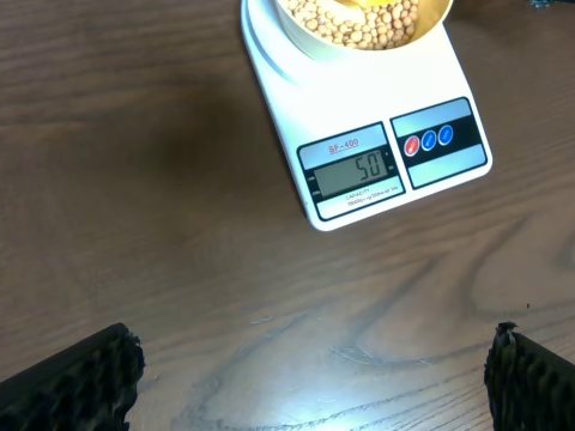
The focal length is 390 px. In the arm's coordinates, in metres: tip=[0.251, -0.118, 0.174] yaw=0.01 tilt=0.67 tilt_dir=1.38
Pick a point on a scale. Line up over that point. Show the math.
Scale: at (364, 109)
Where the gripper would land: (275, 314)
Gap right in the picture ≈ 0.057 m
Gap up in the picture ≈ 0.144 m
Picture right, in the arm's axes = (cos(yaw), sin(yaw)) = (cos(0.01), sin(0.01)) = (1.000, 0.010)
Picture up, in the arm's axes = (-sin(yaw), cos(yaw)) = (-0.010, 1.000)
Move = gap right * picture right + gap up * picture up = 0.057 * (1.000, 0.010) + 0.144 * (-0.010, 1.000) = (0.056, 0.145) m
New position = tip + move = (0.251, -0.118) + (0.056, 0.145) = (0.307, 0.027) m
Length of the move = sqrt(0.056^2 + 0.145^2) = 0.155 m
Lined up before moving (within 0.02 m)? 0.155 >= 0.02, so no
